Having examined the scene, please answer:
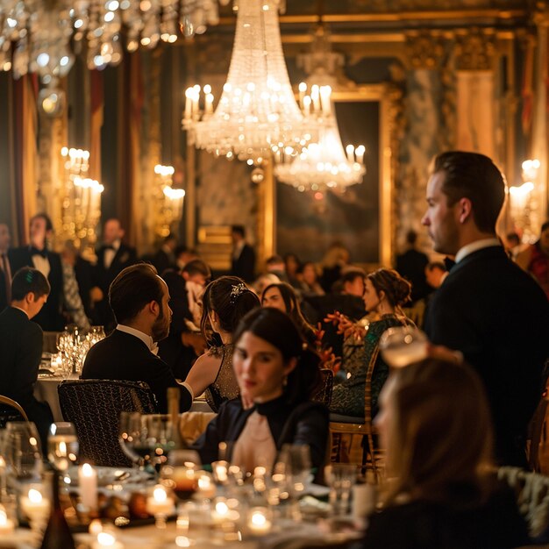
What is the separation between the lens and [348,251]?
26.2 metres

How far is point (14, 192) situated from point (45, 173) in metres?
1.43

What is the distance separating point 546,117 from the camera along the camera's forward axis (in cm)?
2331

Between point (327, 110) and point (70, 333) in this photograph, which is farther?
point (327, 110)

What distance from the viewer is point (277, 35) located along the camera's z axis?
1277 cm

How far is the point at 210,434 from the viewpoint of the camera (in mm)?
5445

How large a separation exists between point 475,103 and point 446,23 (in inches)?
49.8

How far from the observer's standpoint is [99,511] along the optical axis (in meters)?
4.45

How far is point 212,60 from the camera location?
86.6 ft

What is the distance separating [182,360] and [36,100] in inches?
318

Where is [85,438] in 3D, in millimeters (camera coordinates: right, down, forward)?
(-785, 680, 7300)

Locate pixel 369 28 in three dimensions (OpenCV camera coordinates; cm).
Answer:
(141, -365, 2604)

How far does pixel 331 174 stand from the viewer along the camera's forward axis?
19315 millimetres

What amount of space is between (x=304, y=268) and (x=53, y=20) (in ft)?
45.3

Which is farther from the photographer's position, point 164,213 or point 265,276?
point 164,213

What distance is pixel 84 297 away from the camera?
17352mm

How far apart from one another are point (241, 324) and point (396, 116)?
68.7ft

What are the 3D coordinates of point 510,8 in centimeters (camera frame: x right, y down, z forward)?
(347, -390, 2575)

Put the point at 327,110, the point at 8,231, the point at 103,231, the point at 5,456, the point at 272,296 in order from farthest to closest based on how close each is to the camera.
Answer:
the point at 103,231 > the point at 8,231 > the point at 327,110 > the point at 272,296 > the point at 5,456

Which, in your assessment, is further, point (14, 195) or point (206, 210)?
point (206, 210)

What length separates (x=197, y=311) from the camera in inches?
511

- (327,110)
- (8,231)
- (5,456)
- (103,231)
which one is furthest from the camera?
(103,231)

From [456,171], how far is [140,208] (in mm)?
20327
